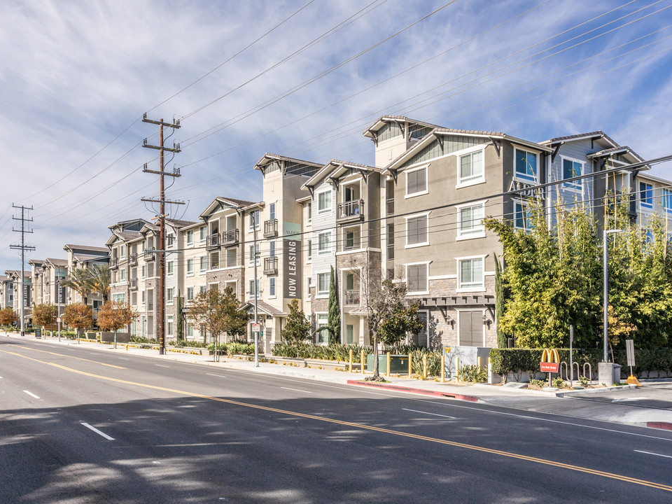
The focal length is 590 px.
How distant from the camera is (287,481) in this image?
8.97 m

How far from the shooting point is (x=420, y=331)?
3547 centimetres

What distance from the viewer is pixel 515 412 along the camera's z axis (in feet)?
60.8

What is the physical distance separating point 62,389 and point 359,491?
636 inches

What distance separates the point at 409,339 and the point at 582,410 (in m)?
16.9

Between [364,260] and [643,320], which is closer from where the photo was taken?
[643,320]

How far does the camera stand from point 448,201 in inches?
1379

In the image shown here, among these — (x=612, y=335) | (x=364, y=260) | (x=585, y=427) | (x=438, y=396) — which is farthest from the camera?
(x=364, y=260)

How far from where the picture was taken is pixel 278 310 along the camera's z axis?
46809 millimetres

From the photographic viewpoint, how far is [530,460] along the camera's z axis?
10.7 meters

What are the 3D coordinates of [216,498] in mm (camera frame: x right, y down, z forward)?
(-1616, 3332, 8064)

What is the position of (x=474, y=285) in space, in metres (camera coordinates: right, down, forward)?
(7.62, 1.86, 32.58)

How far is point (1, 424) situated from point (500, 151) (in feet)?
86.3

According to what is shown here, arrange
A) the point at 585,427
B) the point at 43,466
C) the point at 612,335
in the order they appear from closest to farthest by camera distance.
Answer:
the point at 43,466 → the point at 585,427 → the point at 612,335

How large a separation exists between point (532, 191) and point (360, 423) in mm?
22286

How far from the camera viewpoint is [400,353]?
34.6m

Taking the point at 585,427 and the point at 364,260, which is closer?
the point at 585,427

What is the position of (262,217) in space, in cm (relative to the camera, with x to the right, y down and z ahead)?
(-620, -294, 5048)

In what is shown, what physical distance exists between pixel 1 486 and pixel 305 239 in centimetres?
3887

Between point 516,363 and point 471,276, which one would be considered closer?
point 516,363

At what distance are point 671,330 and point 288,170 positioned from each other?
29763mm

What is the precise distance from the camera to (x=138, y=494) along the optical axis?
8196 mm

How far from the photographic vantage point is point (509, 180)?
3201 cm
